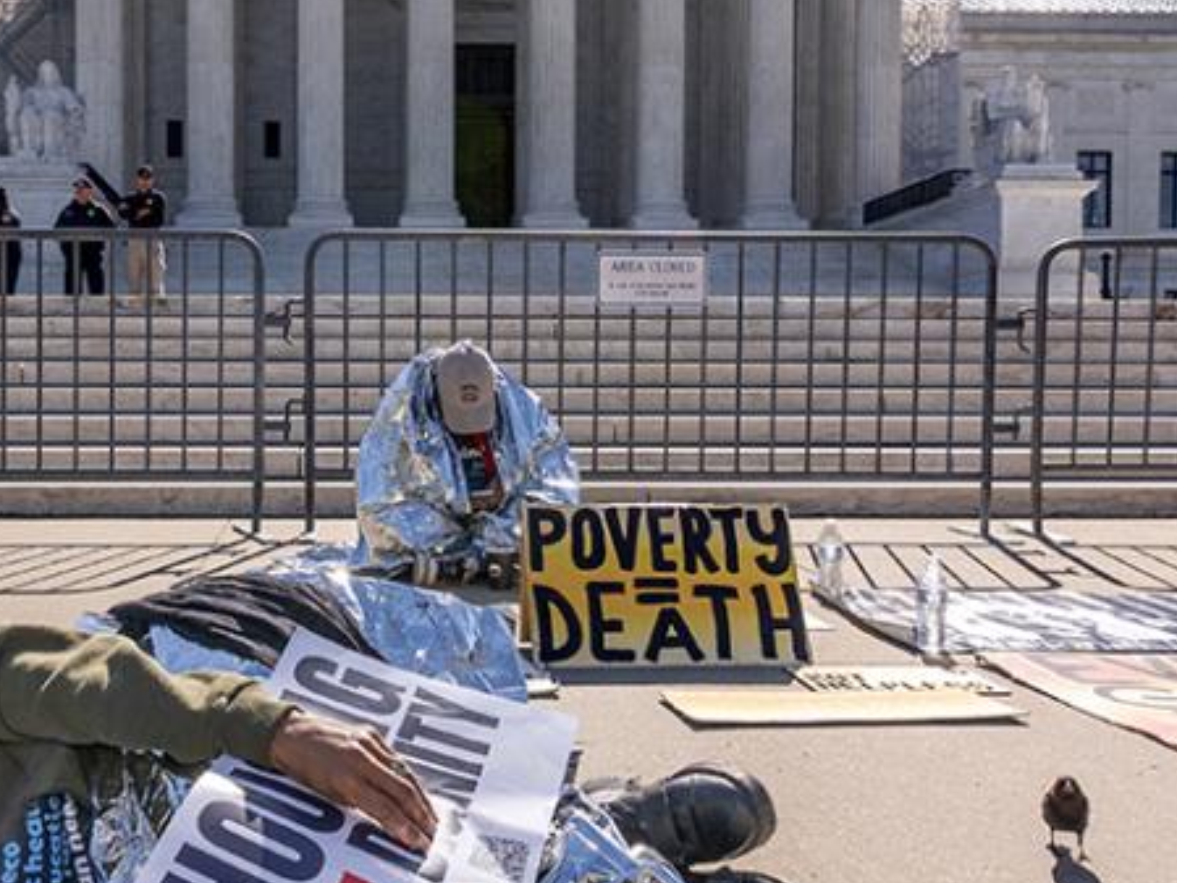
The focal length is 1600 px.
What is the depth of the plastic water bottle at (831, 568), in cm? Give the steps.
Edge pixels: (829, 522), (829, 603)
True size ≈ 32.4 cm
Size in pixels = 603 - 522 = 81 px
Depth = focal length * true size / size in pixels = 1600 * 32.4 / 81 = 640.0 cm
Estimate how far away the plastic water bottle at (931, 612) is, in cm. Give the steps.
Edge pixels: (932, 551), (930, 660)
True size ≈ 37.1 cm
Size in pixels = sqrt((932 - 930)^2 + (660 - 551)^2) = 109 px
Depth = focal length * true size / size in pixels = 1600 * 37.1 / 109 = 544.6 cm
